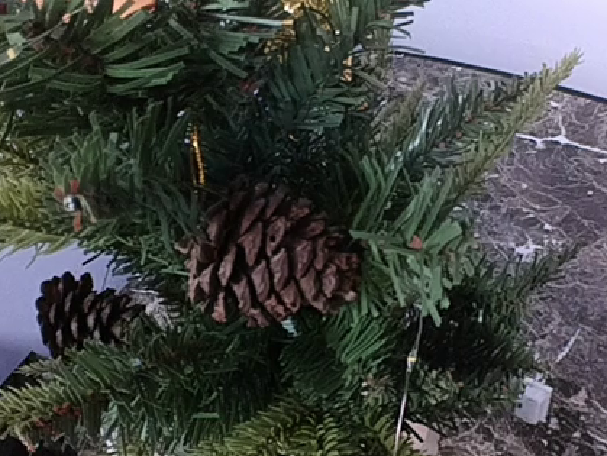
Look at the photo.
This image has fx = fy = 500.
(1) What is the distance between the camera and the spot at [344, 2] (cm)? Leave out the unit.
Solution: 13.4
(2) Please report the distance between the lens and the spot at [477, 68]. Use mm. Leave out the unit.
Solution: 643
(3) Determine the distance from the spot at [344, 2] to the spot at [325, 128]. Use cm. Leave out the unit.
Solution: 3.8
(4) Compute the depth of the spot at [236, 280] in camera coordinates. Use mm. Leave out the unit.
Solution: 116
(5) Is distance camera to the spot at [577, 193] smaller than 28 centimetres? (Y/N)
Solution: N
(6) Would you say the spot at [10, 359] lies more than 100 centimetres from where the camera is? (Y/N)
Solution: N
